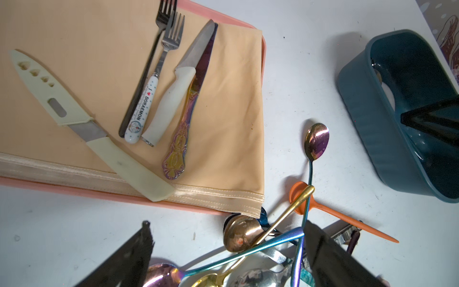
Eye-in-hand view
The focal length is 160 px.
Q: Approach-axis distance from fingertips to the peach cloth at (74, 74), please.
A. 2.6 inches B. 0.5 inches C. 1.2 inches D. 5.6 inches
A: D. 5.6 inches
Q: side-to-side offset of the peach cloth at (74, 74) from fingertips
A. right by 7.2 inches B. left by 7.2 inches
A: B. left by 7.2 inches
